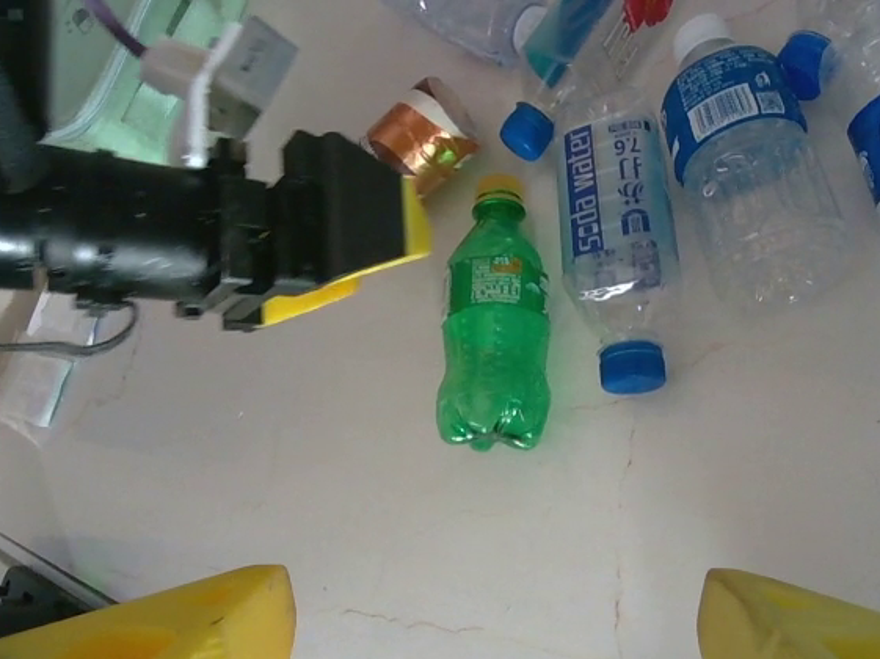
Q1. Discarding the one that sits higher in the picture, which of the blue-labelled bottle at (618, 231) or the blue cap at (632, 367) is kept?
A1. the blue cap

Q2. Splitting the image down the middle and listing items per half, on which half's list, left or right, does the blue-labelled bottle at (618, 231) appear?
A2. right

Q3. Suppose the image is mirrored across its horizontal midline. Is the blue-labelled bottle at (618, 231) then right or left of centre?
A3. right

